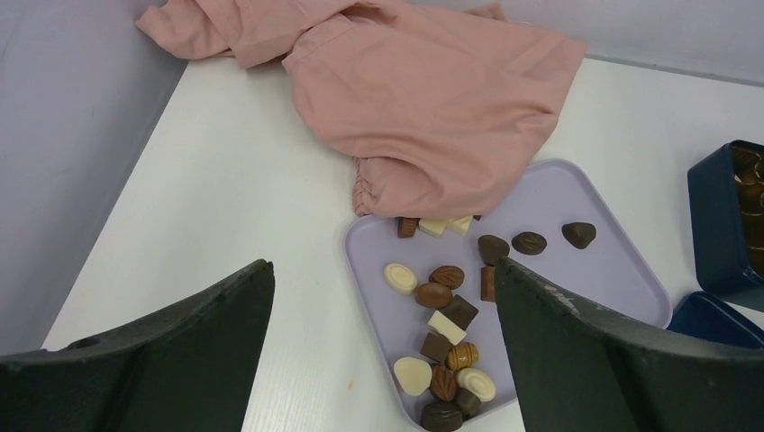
- Determine the axial distance between the fingertips and the pink cloth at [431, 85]. A rough figure will do.
- 328 mm
- Would the gripper still be short of the chocolate at [579, 231] after advancing 100 mm in the direction it points? Write 1 for yes and 0 for no.
- 1
- How far past the fingertips, in the pointing direction, is the lilac tray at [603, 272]? A rough figure will do.
- 141 mm
